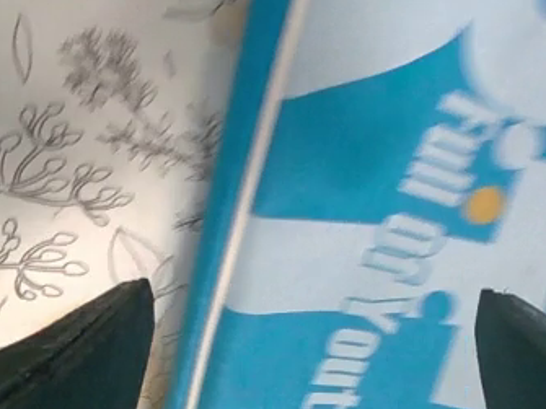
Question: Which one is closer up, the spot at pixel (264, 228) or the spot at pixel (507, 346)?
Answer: the spot at pixel (507, 346)

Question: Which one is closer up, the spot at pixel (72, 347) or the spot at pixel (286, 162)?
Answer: the spot at pixel (72, 347)

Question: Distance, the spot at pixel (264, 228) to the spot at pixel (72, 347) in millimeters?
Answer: 80 millimeters

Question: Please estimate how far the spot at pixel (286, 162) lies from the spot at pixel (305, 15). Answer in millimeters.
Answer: 35 millimeters

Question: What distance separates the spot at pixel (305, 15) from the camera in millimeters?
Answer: 157 millimeters

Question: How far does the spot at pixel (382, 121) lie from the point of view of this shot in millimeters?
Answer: 175 millimeters

